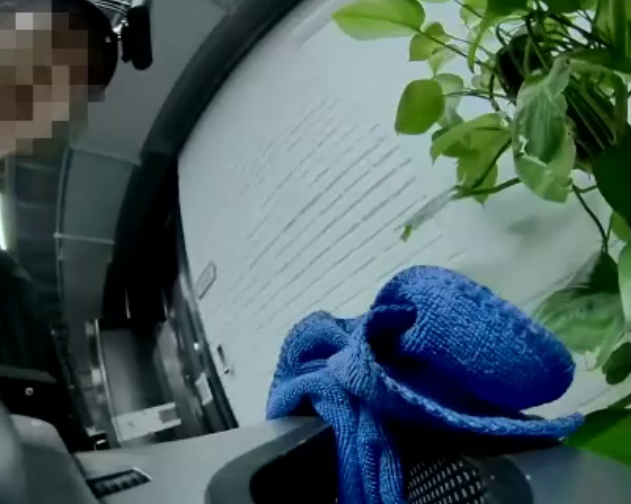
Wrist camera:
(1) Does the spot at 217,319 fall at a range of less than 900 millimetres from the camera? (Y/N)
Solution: N
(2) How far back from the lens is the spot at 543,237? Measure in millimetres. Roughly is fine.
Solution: 420
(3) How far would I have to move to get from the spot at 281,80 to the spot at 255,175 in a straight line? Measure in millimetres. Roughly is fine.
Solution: 599
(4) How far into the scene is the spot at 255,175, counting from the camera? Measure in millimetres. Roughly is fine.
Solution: 1244
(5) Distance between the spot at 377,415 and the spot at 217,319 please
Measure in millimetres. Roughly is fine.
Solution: 1399
